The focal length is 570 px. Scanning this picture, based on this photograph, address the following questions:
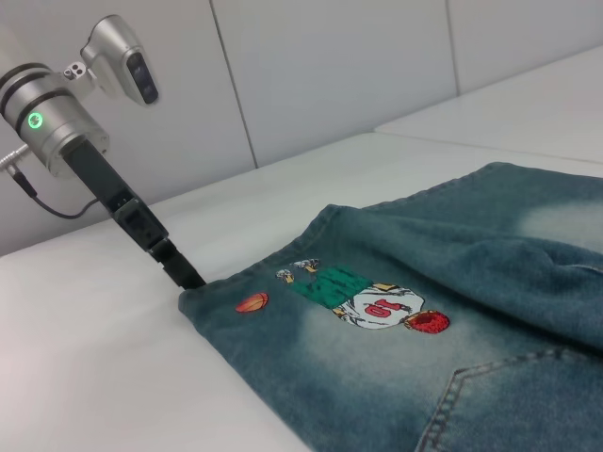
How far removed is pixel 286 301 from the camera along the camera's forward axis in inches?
17.28

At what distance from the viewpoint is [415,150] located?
76.7 cm

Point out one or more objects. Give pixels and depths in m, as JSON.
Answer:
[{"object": "pale wall", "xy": [330, 66], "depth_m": 0.902}]

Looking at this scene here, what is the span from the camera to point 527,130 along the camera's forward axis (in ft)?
2.375

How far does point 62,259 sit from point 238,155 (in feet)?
1.008

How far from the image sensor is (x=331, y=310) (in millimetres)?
412

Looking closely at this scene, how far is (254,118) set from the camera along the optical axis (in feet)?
2.880

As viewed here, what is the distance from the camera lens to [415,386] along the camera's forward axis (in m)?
0.315

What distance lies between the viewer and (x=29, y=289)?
623 millimetres

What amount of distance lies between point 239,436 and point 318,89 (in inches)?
26.68

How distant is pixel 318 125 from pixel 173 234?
0.344 m

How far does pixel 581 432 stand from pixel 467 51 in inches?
33.39

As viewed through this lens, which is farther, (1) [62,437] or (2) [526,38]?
(2) [526,38]

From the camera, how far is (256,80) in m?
0.863

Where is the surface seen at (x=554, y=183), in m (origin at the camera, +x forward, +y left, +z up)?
(0.531, -0.228, 0.041)

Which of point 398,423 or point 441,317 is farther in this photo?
point 441,317

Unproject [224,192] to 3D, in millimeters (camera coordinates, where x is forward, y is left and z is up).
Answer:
(801, 116, 49)

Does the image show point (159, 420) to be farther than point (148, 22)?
No
